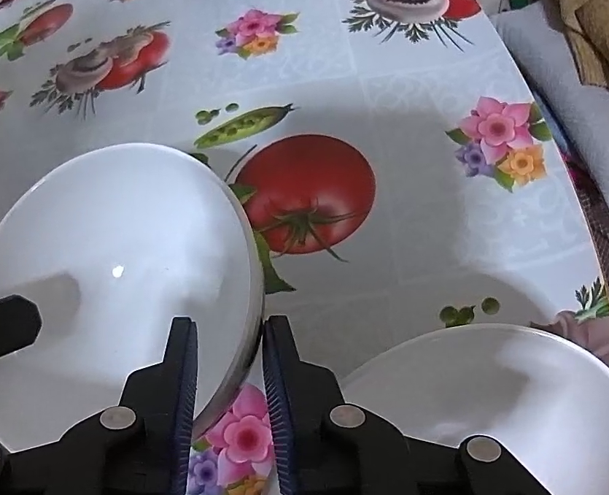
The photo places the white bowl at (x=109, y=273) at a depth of 16.7 centimeters.
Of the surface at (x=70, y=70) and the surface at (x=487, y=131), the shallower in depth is the surface at (x=487, y=131).
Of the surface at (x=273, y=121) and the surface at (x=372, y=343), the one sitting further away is the surface at (x=273, y=121).
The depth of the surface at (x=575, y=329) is 15.8 centimeters.
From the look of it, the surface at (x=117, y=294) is 16.7 centimeters from the camera.
